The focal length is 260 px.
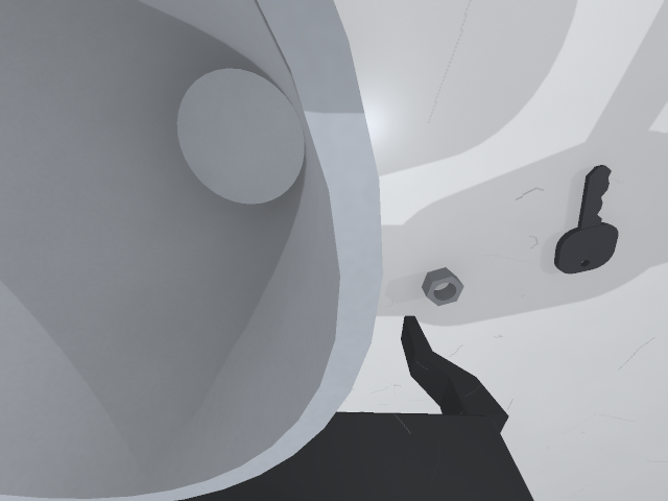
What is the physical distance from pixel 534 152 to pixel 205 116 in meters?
0.13

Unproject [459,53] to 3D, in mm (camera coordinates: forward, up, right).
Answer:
(90, 68, 43)

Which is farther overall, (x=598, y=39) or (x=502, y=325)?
(x=502, y=325)

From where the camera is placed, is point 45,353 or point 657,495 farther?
point 657,495

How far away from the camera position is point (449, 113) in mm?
98

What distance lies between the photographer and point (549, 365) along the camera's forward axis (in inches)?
6.56

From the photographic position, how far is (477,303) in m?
0.14

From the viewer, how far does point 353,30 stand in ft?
0.28

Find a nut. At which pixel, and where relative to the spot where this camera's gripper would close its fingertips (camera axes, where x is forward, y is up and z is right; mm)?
(445, 292), offset (4, 17, 65)

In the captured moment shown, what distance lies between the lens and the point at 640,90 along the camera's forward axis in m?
0.10

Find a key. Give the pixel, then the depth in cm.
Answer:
(589,231), 11.8 cm

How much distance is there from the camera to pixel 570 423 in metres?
0.20

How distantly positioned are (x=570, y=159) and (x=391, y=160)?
0.239 ft

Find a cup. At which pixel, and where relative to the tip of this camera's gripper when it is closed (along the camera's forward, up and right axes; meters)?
(177, 242), offset (-0.049, 0.041, -0.041)

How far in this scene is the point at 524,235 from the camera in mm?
123

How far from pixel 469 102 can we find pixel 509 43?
2.0 cm

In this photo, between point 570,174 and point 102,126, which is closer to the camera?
point 102,126

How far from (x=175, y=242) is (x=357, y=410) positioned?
0.573 ft

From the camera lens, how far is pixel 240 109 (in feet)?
0.31

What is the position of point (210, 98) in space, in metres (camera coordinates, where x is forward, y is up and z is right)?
(0.092, 0.054, -0.044)
